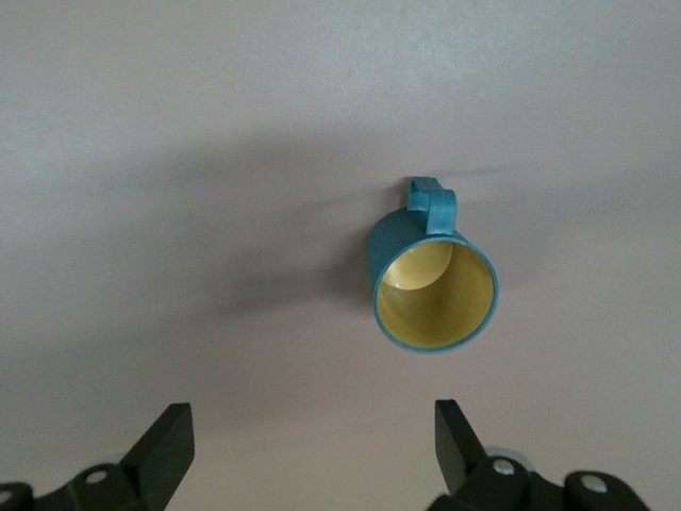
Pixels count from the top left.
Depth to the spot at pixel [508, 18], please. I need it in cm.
approx. 29.3 cm

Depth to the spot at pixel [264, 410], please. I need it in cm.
approx. 41.2 cm

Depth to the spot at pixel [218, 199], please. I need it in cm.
approx. 33.6 cm

